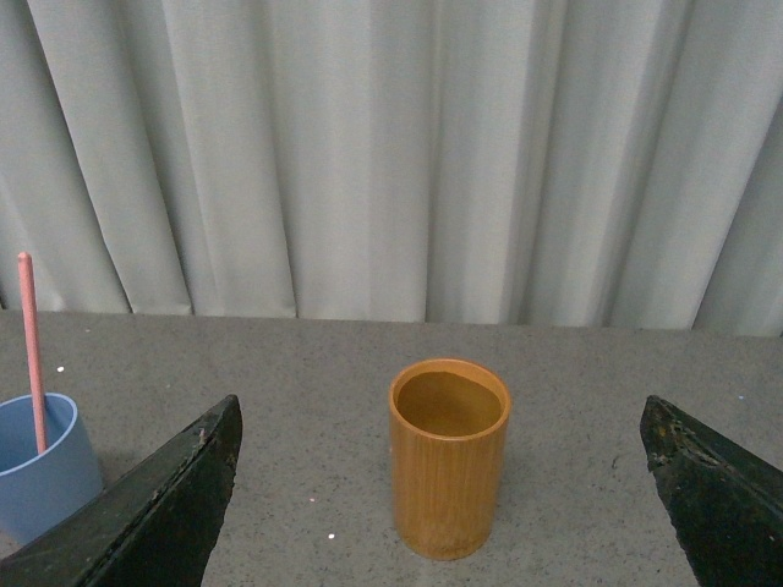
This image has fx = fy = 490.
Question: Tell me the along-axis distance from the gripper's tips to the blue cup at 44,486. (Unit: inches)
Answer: 5.8

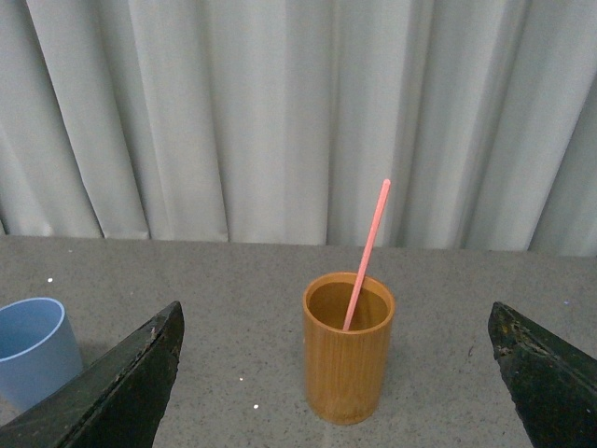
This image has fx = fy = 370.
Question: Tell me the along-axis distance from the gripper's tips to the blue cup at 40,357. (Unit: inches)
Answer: 6.0

